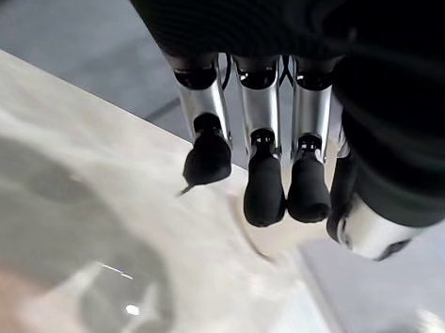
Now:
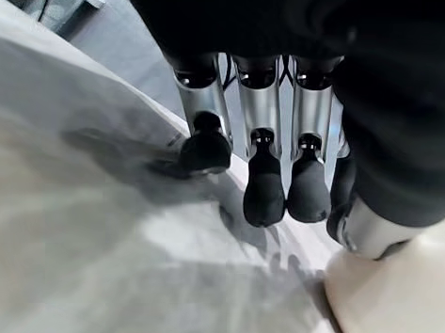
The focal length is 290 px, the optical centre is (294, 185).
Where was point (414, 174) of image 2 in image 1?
on the gripper
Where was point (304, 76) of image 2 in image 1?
on the gripper
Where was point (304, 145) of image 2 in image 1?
on the gripper
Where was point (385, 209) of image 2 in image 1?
on the gripper
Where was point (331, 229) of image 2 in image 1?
on the gripper
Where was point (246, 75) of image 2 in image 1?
on the gripper
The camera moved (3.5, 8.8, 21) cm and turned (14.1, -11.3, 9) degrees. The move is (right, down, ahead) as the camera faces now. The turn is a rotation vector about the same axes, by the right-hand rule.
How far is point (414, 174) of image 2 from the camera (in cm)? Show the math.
Match in image 1: it moves with the camera, so can't triangulate
Depth by eye ≈ 6.7 cm
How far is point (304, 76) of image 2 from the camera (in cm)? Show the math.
Match in image 1: it moves with the camera, so can't triangulate
Depth by eye ≈ 10.9 cm
